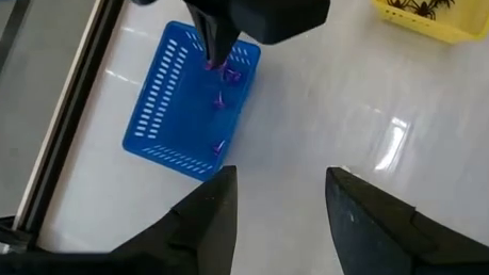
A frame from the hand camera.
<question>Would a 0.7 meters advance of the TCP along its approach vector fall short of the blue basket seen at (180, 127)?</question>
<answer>no</answer>
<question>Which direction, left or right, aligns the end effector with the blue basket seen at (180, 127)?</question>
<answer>left</answer>
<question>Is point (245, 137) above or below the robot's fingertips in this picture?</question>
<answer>above</answer>
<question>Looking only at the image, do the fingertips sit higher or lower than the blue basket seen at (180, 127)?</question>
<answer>lower</answer>
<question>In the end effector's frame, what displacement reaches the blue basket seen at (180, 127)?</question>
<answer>left: 0.098 meters, then down: 0.096 meters, then forward: 0.299 meters</answer>
